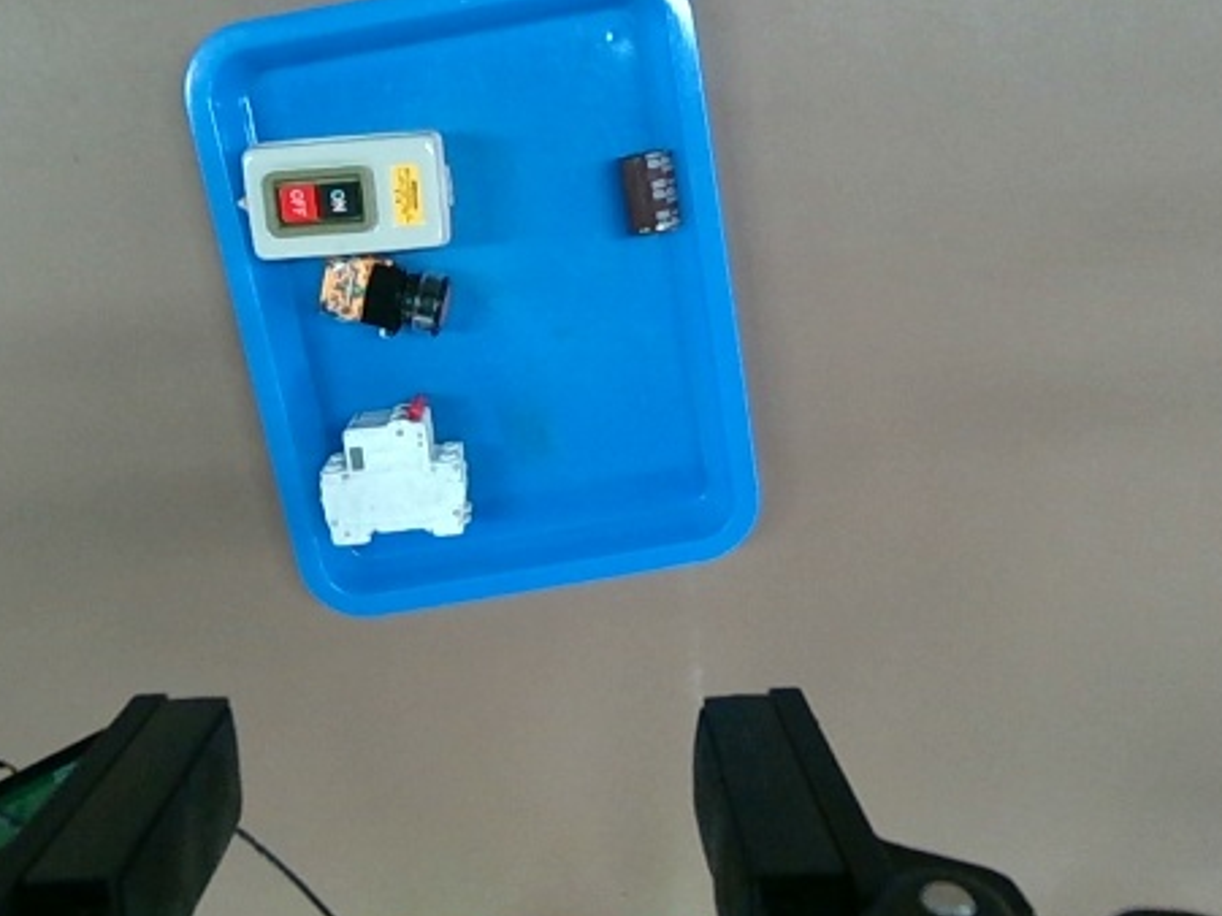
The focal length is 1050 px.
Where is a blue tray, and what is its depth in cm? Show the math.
Position in the image: (583, 369)
Endpoints: (242, 333), (721, 245)
Apparent span = √((721 - 242)² + (333 - 245)²) = 487 px
True span ≈ 26.1 cm
Depth = focal length × true span / apparent span = 1050 × 26.1 / 487 = 56.3 cm
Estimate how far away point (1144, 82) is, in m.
0.565
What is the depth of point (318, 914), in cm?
68.4
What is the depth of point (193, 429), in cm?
60.5
